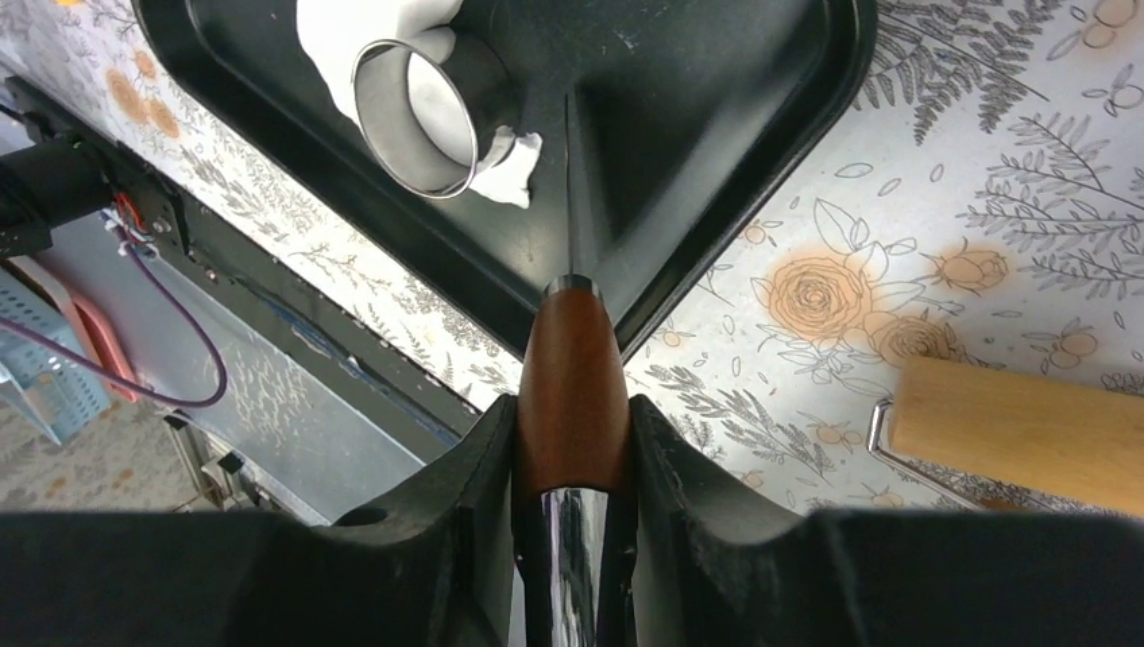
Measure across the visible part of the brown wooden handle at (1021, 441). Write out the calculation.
Physical size ≈ 3.8 cm
Endpoints: (1013, 483), (1034, 378)
Apparent size = sqrt((1034 - 1013)^2 + (483 - 378)^2) = 107 px
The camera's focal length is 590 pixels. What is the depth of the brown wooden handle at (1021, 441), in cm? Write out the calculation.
Depth = focal length * physical size / apparent size = 590 * 3.8 / 107 = 21.0 cm
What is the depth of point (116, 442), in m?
1.986
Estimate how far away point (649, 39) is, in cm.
22.0
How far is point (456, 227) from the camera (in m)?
0.331
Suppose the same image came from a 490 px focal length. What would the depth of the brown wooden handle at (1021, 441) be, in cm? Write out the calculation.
Depth = focal length * physical size / apparent size = 490 * 3.8 / 107 = 17.4 cm
